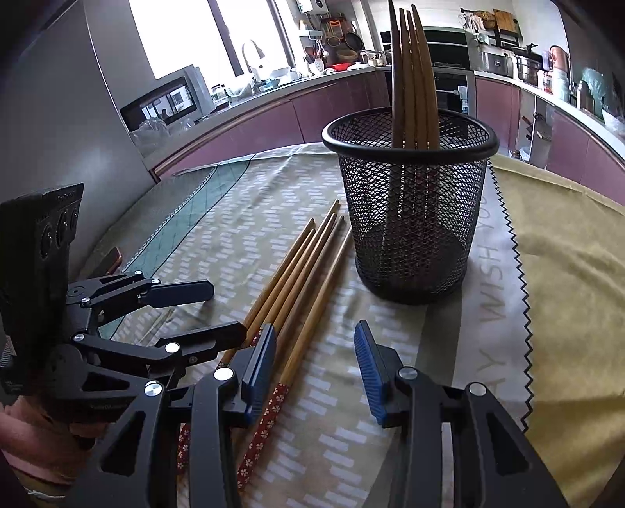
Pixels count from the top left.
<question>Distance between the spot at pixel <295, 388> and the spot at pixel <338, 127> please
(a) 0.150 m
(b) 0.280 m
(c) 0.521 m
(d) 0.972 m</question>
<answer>(a) 0.150 m</answer>
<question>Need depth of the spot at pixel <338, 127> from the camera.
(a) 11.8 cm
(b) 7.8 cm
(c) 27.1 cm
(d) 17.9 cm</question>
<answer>(a) 11.8 cm</answer>
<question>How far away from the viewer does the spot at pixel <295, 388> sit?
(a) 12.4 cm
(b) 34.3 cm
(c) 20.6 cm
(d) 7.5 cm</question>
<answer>(a) 12.4 cm</answer>
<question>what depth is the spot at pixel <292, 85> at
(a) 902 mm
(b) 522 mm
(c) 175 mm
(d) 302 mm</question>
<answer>(a) 902 mm</answer>
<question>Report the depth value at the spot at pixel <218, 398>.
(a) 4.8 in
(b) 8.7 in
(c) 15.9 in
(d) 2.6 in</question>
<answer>(d) 2.6 in</answer>
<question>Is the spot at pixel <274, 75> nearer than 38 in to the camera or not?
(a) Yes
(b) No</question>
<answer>(b) No</answer>
